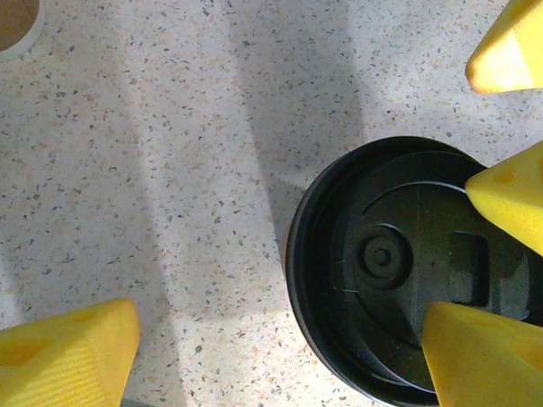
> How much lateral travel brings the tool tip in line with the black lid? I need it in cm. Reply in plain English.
Looks like 3.3 cm right.
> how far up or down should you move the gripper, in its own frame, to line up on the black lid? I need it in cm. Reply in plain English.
The black lid is 1.2 cm up.
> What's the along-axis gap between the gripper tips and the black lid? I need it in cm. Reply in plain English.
2.1 cm ahead.
